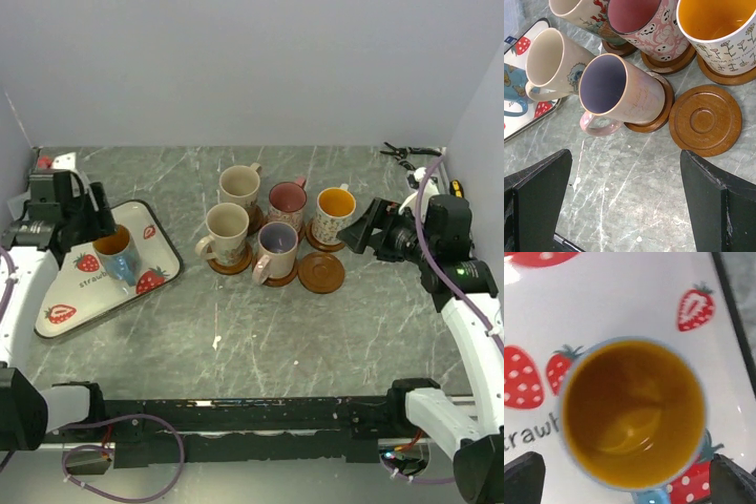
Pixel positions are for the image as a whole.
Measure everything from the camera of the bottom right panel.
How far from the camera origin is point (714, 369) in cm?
33.9

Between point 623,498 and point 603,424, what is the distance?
0.225ft

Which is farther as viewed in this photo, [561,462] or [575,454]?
[561,462]

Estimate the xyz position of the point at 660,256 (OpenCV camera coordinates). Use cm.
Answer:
(2.6, -10.1, 33.6)

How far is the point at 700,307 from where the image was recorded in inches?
13.35

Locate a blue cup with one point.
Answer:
(632, 416)

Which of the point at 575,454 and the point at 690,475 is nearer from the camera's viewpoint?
the point at 575,454

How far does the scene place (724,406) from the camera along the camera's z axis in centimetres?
33.8

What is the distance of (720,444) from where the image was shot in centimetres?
33.7

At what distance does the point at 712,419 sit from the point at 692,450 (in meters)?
0.127

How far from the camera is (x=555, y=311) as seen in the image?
323 mm

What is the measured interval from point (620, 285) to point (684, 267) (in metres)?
0.057

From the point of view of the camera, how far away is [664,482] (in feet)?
0.690

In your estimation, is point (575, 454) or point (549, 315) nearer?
point (575, 454)

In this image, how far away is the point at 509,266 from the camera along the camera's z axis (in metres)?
0.319

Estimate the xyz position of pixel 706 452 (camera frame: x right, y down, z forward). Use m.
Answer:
(0.067, 0.066, 0.336)

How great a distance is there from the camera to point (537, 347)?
320mm

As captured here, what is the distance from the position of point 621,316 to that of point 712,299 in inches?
3.18
